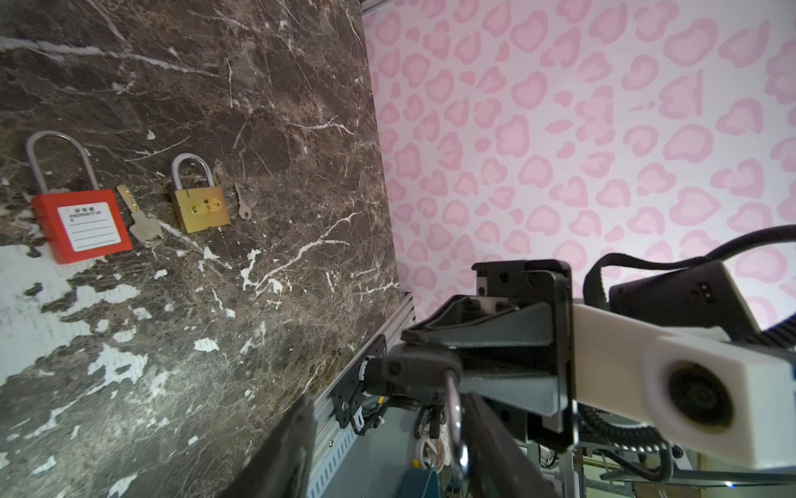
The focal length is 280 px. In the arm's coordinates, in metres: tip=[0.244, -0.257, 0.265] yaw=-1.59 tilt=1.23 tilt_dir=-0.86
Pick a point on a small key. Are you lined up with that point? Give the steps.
Small key: pixel (244, 211)
Spot straight below the gripper: (61, 361)
Gap right in the picture ~ 0.128 m
Gap up in the picture ~ 0.145 m
Picture right, in the arm's axes = (cos(yaw), sin(yaw)) = (cos(-1.59), sin(-1.59)) = (-0.019, -1.000)
Picture up, in the arm's axes = (-sin(yaw), cos(yaw)) = (1.000, -0.019)
Move = gap right * picture right + gap up * picture up = 0.128 * (-0.019, -1.000) + 0.145 * (1.000, -0.019) = (0.143, -0.131) m
New position = tip + move = (0.244, -0.257) + (0.143, -0.131) = (0.387, -0.388) m
Distance to move = sqrt(0.143**2 + (-0.131)**2) = 0.194 m
Lined up (within 0.02 m)? 0.194 >= 0.02, so no
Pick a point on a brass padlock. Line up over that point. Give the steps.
Brass padlock: pixel (200, 206)
Spot straight below the gripper: (61, 361)
Gap right in the picture ~ 0.069 m
Gap up in the picture ~ 0.129 m
Picture right, in the arm's axes = (cos(yaw), sin(yaw)) = (cos(-1.59), sin(-1.59)) = (-0.019, -1.000)
Picture up, in the arm's axes = (-sin(yaw), cos(yaw)) = (1.000, -0.019)
Move = gap right * picture right + gap up * picture up = 0.069 * (-0.019, -1.000) + 0.129 * (1.000, -0.019) = (0.128, -0.071) m
New position = tip + move = (0.244, -0.257) + (0.128, -0.071) = (0.372, -0.328) m
Distance to move = sqrt(0.128**2 + (-0.071)**2) = 0.146 m
Already lined up (within 0.02 m)? 0.146 >= 0.02, so no
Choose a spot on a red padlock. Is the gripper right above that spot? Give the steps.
Red padlock: pixel (81, 222)
Spot straight below the gripper: (61, 361)
Gap right in the picture ~ -0.012 m, after correcting for the viewing angle (in raw pixels, the point is right of the landing spot)
Gap up in the picture ~ 0.091 m
Picture right, in the arm's axes = (cos(yaw), sin(yaw)) = (cos(-1.59), sin(-1.59)) = (-0.019, -1.000)
Picture up, in the arm's axes = (-sin(yaw), cos(yaw)) = (1.000, -0.019)
Move = gap right * picture right + gap up * picture up = -0.012 * (-0.019, -1.000) + 0.091 * (1.000, -0.019) = (0.091, 0.010) m
New position = tip + move = (0.244, -0.257) + (0.091, 0.010) = (0.335, -0.247) m
Distance to move = sqrt(0.091**2 + 0.010**2) = 0.092 m
Lined up (within 0.02 m)? 0.092 >= 0.02, so no
